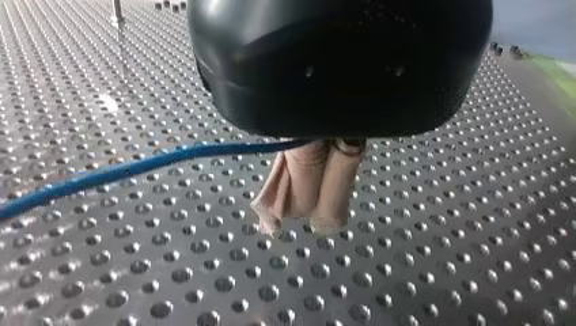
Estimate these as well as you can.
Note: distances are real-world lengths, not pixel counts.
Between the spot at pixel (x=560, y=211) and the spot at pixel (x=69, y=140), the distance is 0.32 m.
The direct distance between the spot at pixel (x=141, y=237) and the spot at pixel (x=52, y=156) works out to 0.11 m.
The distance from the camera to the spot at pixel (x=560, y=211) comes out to 0.26 m.
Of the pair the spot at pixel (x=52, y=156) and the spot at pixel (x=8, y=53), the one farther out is the spot at pixel (x=8, y=53).
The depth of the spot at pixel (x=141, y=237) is 0.21 m.
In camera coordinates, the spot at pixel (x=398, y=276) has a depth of 0.20 m.
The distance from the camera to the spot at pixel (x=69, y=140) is 0.28 m.
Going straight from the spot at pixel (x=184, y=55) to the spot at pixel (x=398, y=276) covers 0.37 m.
